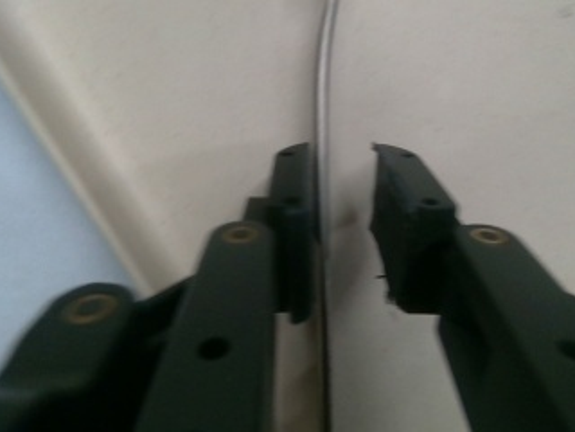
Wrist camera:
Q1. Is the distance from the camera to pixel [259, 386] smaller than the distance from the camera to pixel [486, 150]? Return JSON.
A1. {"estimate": true}

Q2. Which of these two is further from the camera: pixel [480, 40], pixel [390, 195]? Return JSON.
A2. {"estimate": "pixel [480, 40]"}

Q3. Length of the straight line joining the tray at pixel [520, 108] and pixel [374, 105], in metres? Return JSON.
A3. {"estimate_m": 0.049}

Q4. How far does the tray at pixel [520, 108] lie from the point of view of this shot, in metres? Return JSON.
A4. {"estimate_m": 0.119}

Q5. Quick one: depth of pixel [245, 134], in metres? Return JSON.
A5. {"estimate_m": 0.107}

